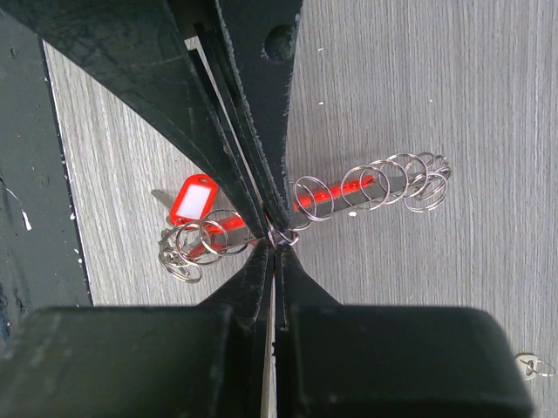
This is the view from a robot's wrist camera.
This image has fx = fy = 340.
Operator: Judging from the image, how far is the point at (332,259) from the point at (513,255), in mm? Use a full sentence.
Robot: Going straight from the point at (332,259) to the point at (513,255) covers 143 mm.
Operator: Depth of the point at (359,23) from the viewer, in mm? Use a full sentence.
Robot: The point at (359,23) lies at roughly 223 mm from the camera.
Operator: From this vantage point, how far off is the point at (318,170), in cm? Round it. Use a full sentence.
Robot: Measured from the camera, the point at (318,170) is 24 cm away.
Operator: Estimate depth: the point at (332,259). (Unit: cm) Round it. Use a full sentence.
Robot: In this image, the depth of the point at (332,259) is roughly 25 cm.
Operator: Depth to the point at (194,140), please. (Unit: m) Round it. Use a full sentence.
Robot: From where the picture was taken, the point at (194,140) is about 0.09 m away.
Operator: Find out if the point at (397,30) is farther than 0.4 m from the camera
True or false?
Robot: false
